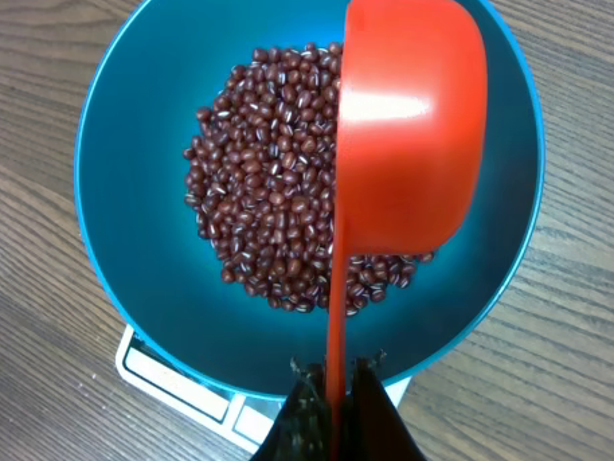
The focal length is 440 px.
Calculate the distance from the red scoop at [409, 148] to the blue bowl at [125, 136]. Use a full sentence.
distance from the red scoop at [409, 148] to the blue bowl at [125, 136] is roughly 0.136 metres

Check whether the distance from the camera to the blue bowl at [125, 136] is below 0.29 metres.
Yes.

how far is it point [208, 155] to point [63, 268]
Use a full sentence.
The Euclidean distance from point [208, 155] to point [63, 268] measures 0.145 metres.

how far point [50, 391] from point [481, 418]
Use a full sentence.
From point [50, 391] to point [481, 418] it is 0.257 metres.

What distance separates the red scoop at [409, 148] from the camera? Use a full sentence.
The red scoop at [409, 148] has a depth from the camera of 0.088 metres.

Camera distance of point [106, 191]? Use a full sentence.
Point [106, 191] is at a depth of 0.177 metres.

